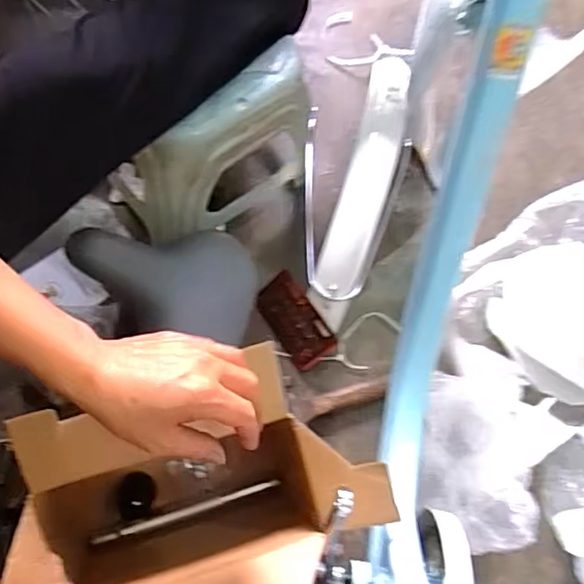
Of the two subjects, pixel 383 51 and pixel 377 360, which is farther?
pixel 383 51

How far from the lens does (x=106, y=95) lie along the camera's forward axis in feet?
1.838

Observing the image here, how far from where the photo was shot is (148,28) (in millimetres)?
568

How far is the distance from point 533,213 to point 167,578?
747 millimetres

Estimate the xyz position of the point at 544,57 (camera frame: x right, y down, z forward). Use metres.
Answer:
(0.219, -0.206, 0.566)

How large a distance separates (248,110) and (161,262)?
203 mm

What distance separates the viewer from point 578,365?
82.7cm

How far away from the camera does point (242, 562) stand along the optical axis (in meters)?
0.522

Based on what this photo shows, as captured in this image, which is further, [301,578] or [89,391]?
[301,578]

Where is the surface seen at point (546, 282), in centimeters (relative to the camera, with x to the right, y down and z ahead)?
(34.6, -0.8, 85.4)

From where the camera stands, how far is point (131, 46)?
55.7 cm

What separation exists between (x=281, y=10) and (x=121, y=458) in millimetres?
529

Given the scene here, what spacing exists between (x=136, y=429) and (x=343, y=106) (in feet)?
2.377

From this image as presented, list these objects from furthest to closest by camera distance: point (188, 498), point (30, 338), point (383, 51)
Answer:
point (383, 51)
point (188, 498)
point (30, 338)

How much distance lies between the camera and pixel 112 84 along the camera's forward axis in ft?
1.819

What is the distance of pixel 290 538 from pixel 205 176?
0.417 meters

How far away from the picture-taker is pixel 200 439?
0.426 metres

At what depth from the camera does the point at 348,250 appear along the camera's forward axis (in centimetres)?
79.2

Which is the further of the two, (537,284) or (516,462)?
(537,284)

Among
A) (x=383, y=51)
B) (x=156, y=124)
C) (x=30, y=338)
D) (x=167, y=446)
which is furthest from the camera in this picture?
(x=383, y=51)

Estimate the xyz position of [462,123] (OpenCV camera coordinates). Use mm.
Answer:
(142, -142, 531)

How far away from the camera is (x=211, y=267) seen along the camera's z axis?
703mm

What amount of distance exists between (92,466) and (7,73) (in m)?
0.355
